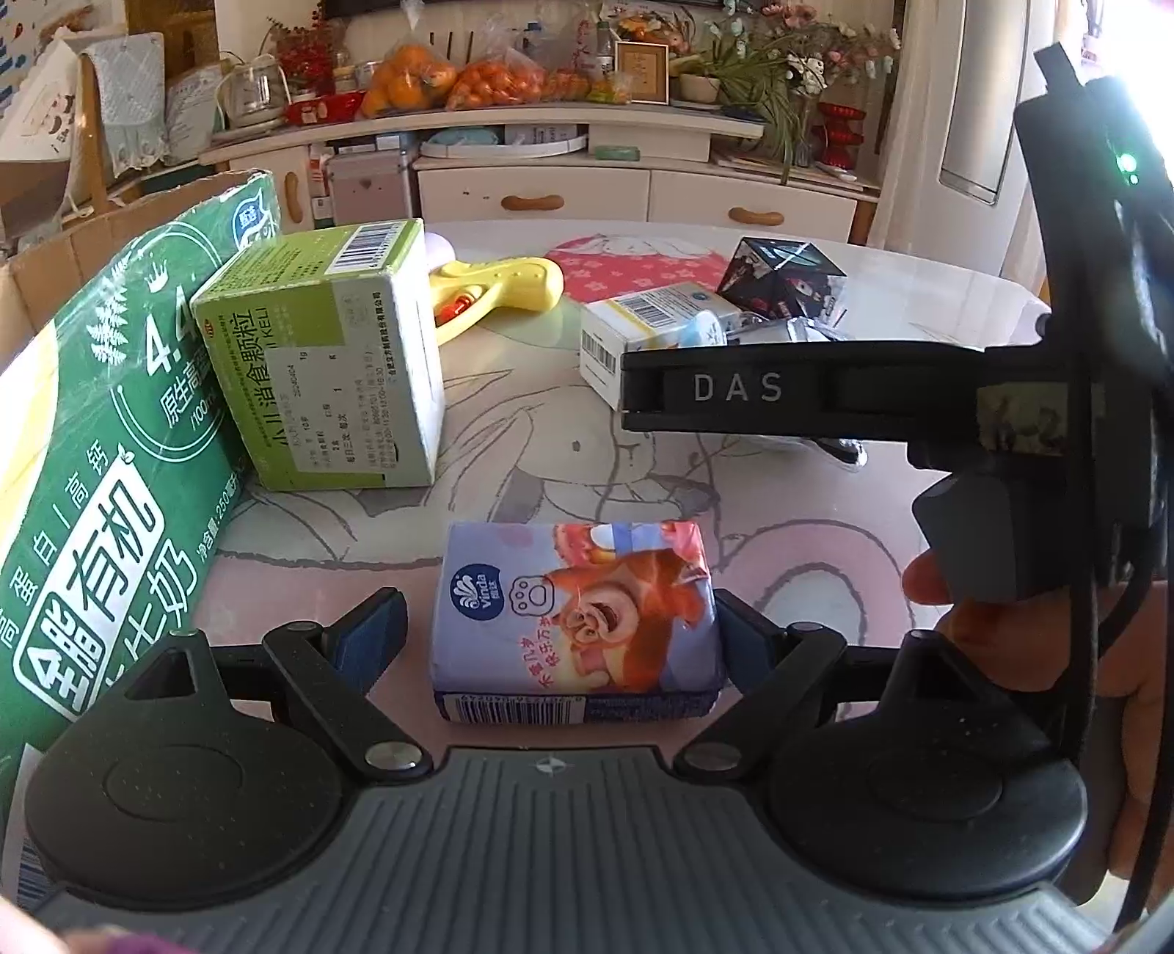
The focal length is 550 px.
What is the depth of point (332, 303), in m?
0.14
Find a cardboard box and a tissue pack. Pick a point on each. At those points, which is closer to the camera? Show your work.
Cardboard box: pixel (320, 332), depth ≈ 14.3 cm
Tissue pack: pixel (552, 621), depth ≈ 12.0 cm
Comparison: 12.0 < 14.3
Closer to the camera: tissue pack
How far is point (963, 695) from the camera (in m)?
0.07
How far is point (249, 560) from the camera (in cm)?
16.2
